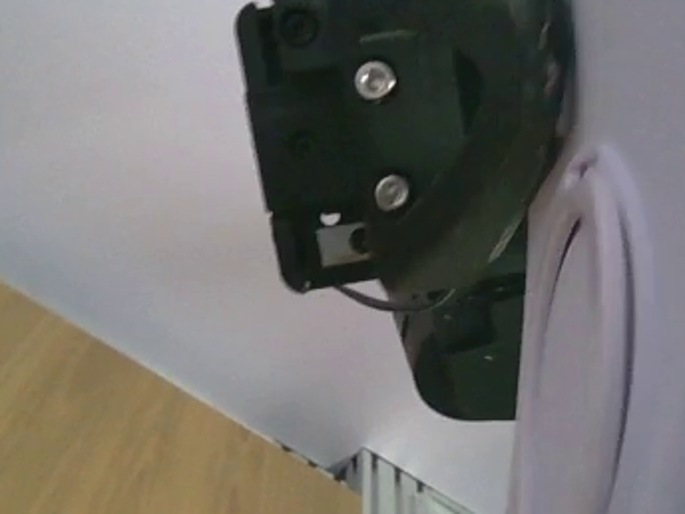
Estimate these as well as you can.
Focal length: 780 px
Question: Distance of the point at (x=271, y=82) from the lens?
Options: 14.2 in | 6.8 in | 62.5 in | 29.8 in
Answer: 6.8 in

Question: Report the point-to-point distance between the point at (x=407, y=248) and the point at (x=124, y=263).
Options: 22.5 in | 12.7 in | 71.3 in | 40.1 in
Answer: 22.5 in

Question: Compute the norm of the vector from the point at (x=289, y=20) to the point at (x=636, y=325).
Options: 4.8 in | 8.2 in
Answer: 4.8 in

